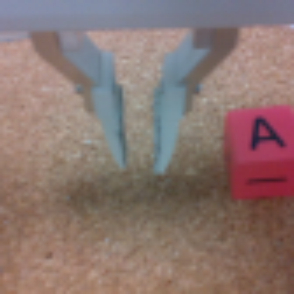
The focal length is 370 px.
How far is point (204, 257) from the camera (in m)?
0.18
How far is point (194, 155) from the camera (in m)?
0.22
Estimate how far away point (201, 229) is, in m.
0.19
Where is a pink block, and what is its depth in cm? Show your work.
Location: (260, 152)
Edges: (259, 110), (259, 194)
Span in pixels = 194 - 110 = 84 px
Real span ≈ 4.3 cm
Depth = focal length * real span / span in pixels = 370 * 4.3 / 84 = 18.9 cm
